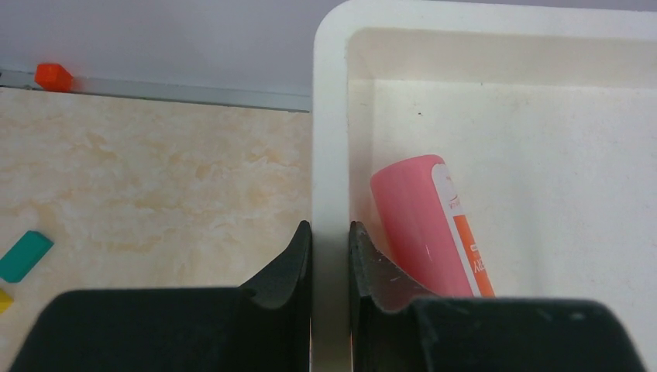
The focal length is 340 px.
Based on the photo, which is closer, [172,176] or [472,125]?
[472,125]

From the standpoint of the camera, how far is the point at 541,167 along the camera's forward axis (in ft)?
0.566

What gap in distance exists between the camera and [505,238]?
0.164 m

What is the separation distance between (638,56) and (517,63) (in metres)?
0.055

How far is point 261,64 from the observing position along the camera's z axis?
15.98 inches

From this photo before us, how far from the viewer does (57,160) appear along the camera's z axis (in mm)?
392

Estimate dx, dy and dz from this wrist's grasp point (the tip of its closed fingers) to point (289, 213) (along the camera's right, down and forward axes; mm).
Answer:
(-53, 13, 247)

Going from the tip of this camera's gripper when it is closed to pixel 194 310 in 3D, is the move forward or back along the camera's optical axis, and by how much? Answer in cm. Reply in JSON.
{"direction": "back", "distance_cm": 11.7}

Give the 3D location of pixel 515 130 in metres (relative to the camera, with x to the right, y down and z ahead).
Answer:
(0.096, -0.029, 0.176)

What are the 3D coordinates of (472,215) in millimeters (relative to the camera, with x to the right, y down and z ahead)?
(68, 14, 165)

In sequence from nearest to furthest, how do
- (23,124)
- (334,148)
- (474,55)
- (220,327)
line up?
(220,327) → (334,148) → (474,55) → (23,124)

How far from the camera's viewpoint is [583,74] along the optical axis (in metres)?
0.173

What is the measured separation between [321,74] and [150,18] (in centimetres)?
29.9

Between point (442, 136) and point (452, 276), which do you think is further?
point (442, 136)

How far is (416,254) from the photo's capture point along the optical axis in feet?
0.474

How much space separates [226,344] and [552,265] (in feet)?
0.586

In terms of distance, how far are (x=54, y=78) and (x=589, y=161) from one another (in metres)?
0.556

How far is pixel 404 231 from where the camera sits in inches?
5.86

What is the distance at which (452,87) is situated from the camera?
179 millimetres

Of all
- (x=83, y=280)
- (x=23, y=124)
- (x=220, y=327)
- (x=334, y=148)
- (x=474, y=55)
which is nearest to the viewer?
(x=220, y=327)

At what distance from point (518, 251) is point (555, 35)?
0.332ft

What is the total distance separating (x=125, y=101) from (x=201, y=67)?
10.6 centimetres

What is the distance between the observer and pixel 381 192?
157 millimetres

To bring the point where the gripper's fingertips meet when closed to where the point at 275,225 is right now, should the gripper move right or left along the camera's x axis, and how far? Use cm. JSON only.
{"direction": "left", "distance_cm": 6.8}

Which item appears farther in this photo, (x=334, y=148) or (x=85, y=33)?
(x=85, y=33)

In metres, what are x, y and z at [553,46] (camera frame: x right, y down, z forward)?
(0.102, -0.065, 0.154)

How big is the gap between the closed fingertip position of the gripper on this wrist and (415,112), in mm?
76
